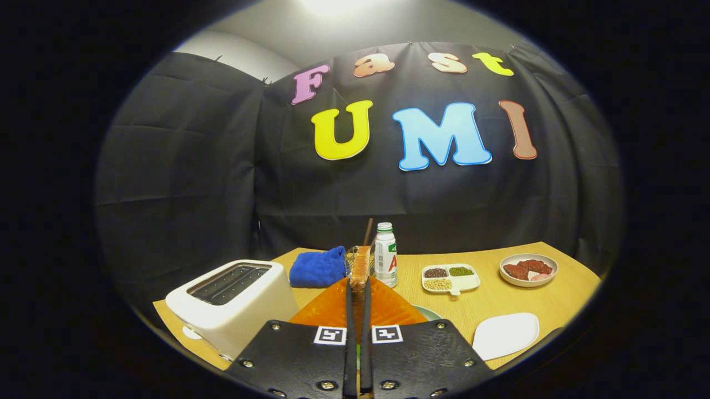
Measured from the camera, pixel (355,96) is 71.1 cm away.
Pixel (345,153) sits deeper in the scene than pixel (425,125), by 14.1 cm.
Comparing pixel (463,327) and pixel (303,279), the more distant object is pixel (303,279).
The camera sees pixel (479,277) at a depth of 40.6 cm.
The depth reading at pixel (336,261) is 51.1 cm.
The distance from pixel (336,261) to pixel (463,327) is 39.8 cm.
